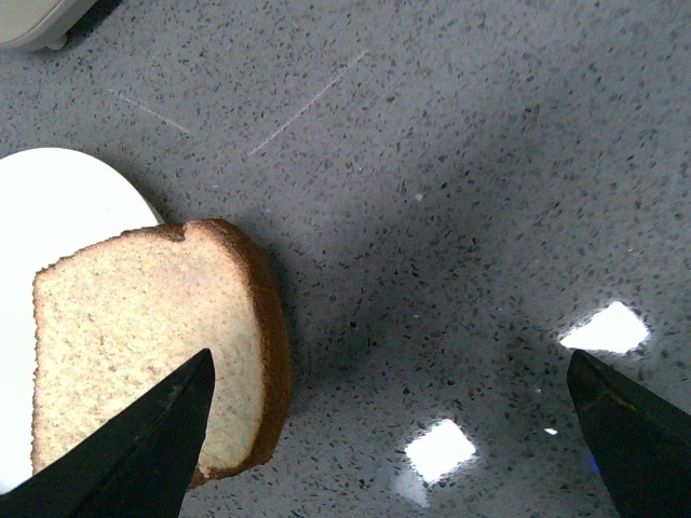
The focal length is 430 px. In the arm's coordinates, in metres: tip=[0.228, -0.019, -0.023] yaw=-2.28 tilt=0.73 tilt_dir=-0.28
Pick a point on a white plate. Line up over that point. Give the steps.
White plate: at (42, 204)
Going straight down, the gripper lands at: (426, 345)
Gap right in the picture ≈ -0.191 m
Gap up in the picture ≈ 0.065 m
Picture right, in the arm's axes = (cos(yaw), sin(yaw)) = (cos(-2.28), sin(-2.28)) = (-0.651, -0.759)
Picture up, in the arm's axes = (-sin(yaw), cos(yaw)) = (0.759, -0.651)
Move = gap right · picture right + gap up · picture up = -0.191 · (-0.651, -0.759) + 0.065 · (0.759, -0.651) = (0.174, 0.103) m
Goal = tip + move = (0.228, -0.019) + (0.174, 0.103) = (0.402, 0.084) m
Length of the move = √(0.174² + 0.103²) = 0.202 m
Lined up before the move (within 0.02 m)? 0.202 ≥ 0.02, so no
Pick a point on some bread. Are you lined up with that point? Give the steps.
Bread: at (151, 344)
Going straight down, the gripper lands at: (426, 345)
Gap right in the picture ≈ -0.095 m
Gap up in the picture ≈ -0.001 m
Picture right, in the arm's axes = (cos(yaw), sin(yaw)) = (cos(-2.28), sin(-2.28)) = (-0.651, -0.759)
Picture up, in the arm's axes = (-sin(yaw), cos(yaw)) = (0.759, -0.651)
Move = gap right · picture right + gap up · picture up = -0.095 · (-0.651, -0.759) + (-0.001) · (0.759, -0.651) = (0.061, 0.073) m
Goal = tip + move = (0.228, -0.019) + (0.061, 0.073) = (0.289, 0.054) m
Length of the move = √(0.061² + 0.073²) = 0.095 m
Lined up (within 0.02 m)? 0.095 ≥ 0.02, so no
